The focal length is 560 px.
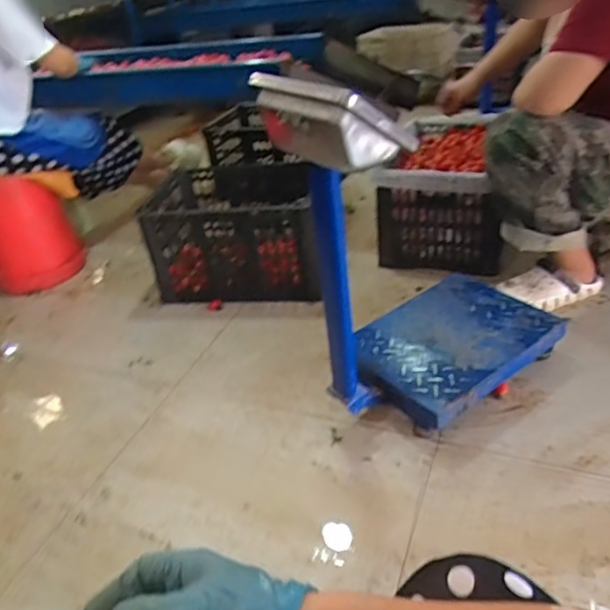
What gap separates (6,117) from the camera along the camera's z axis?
1.480 meters

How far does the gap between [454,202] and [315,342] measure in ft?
1.634

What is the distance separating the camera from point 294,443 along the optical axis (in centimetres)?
110.4

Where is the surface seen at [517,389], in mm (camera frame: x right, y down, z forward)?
(432, 172, 1142)

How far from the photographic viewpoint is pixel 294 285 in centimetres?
149.3

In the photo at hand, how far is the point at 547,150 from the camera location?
1.123 meters

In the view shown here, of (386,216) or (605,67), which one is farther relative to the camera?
(386,216)

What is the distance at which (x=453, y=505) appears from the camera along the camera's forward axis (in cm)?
94.1

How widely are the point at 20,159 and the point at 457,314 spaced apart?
1233 millimetres

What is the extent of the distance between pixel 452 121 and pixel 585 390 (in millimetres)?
934

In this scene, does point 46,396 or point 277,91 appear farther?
point 46,396

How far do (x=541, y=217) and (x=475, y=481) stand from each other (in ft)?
1.952

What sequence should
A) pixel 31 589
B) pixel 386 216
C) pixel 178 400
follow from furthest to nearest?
pixel 386 216 → pixel 178 400 → pixel 31 589

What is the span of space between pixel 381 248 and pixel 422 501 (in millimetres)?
773

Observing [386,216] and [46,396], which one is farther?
[386,216]

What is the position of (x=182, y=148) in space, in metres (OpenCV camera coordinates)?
(-0.473, -0.605, 2.171)

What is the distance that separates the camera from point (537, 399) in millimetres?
1117

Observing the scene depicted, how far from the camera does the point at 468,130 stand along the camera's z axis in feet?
5.522

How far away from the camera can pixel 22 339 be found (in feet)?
4.933

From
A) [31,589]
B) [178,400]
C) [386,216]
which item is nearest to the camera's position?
[31,589]

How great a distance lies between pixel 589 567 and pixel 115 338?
1.149m

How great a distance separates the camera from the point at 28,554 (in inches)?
37.75

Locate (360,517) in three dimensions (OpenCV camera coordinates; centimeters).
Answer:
(9.1, 34.8, 92.0)
